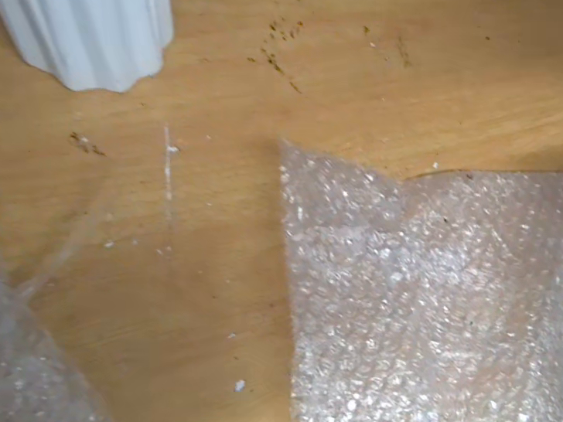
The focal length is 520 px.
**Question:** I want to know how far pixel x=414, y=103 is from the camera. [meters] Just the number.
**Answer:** 0.354

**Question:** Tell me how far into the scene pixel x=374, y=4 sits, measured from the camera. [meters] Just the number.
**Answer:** 0.383

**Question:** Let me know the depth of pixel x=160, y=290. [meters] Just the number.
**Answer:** 0.282

